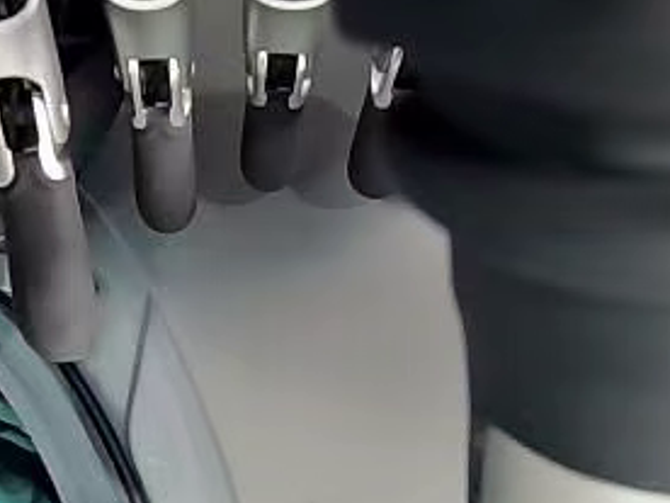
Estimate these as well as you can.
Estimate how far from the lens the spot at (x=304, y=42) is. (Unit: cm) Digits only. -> 13.7
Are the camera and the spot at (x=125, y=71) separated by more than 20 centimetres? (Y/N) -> N
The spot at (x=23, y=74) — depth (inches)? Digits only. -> 4.6
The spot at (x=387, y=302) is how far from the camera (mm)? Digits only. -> 179
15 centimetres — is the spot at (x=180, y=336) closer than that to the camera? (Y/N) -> N
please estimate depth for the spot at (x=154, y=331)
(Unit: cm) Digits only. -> 22.5
